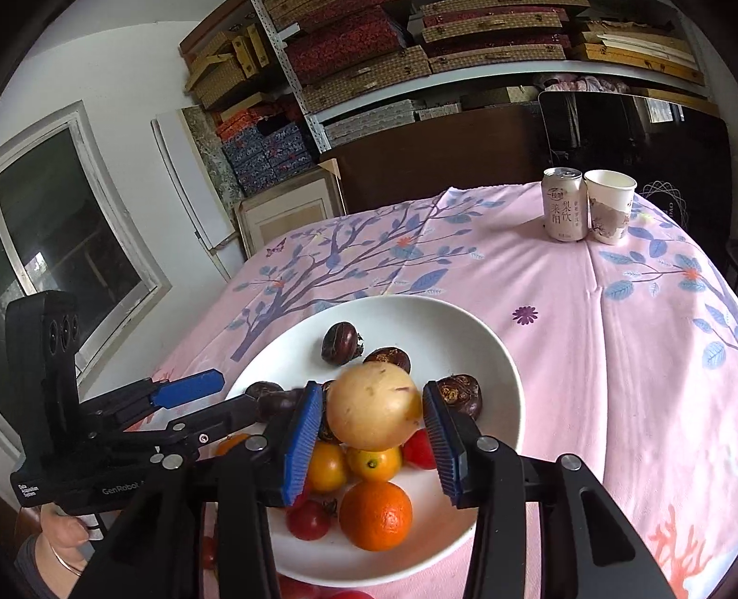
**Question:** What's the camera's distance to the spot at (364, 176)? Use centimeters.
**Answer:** 116.3

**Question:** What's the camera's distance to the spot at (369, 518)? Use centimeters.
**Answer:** 11.8

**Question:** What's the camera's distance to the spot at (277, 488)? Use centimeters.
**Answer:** 5.9

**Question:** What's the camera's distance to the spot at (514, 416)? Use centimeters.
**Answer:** 15.1

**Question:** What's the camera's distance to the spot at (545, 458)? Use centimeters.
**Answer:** 14.4

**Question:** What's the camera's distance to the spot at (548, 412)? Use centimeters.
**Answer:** 16.8

